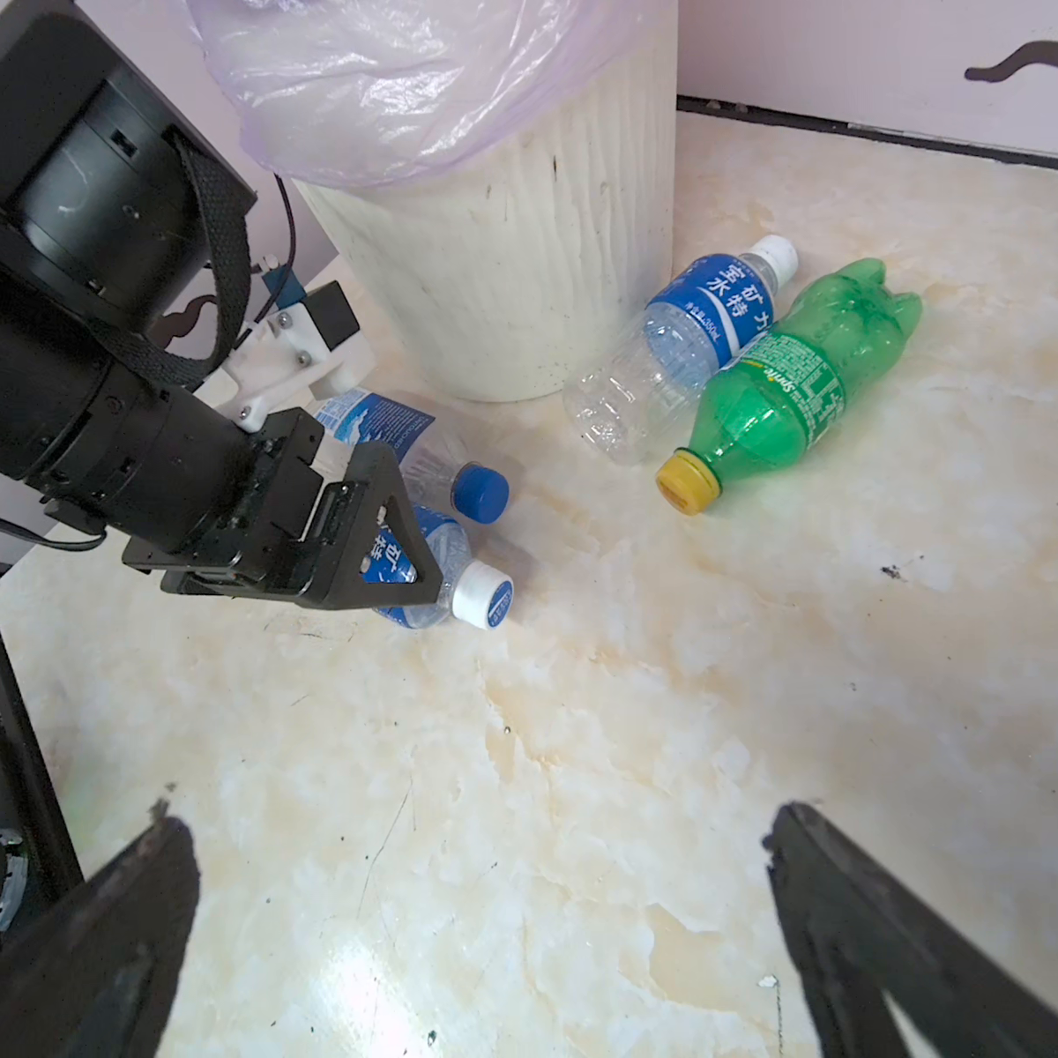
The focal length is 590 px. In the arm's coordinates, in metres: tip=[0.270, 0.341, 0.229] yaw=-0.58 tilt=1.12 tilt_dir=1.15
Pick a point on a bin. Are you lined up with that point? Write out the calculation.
Bin: pixel (484, 274)
Where the gripper would land if it went straight down: (629, 914)
Gap right in the image ≈ -0.023 m
Gap up in the image ≈ 0.274 m
Image right, in the arm's axes = (cos(yaw), sin(yaw)) = (cos(-0.58), sin(-0.58)) = (0.836, -0.548)
Image up, in the arm's axes = (-sin(yaw), cos(yaw)) = (0.548, 0.836)
Move = gap right × image right + gap up × image up = -0.023 × (0.836, -0.548) + 0.274 × (0.548, 0.836) = (0.131, 0.242) m
New position = tip + move = (0.270, 0.341) + (0.131, 0.242) = (0.401, 0.583) m
Length of the move = √(0.131² + 0.242²) = 0.275 m
Lined up (within 0.02 m)? 0.275 ≥ 0.02, so no
